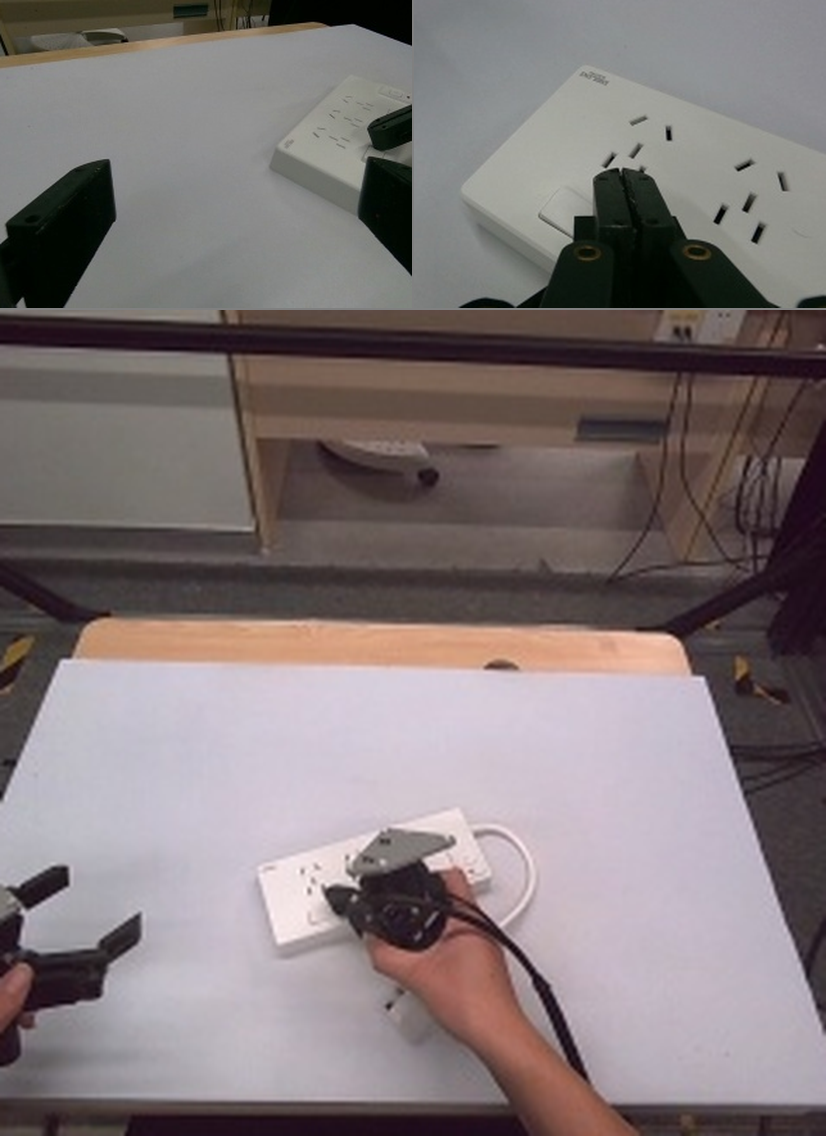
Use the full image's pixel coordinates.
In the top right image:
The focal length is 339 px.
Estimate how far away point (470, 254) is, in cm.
13.7
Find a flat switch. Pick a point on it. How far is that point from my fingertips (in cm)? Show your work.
Where the fingertips would meet: at (617, 195), depth ~ 11.2 cm
Flat switch: at (563, 209), depth ~ 11.8 cm
Forward = object depth - fingertip depth = 11.8 - 11.2 = 0.6 cm
Right of the fingertips ~ -1.8 cm
Down from the fingertips ~ 0.5 cm
Straight-line distance = sqrt(forward**2 + right**2 + down**2) = sqrt(0.6**2 + (-1.8)**2 + 0.5**2) = 2.0 cm
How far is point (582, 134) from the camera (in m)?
0.137
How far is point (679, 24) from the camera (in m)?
0.214
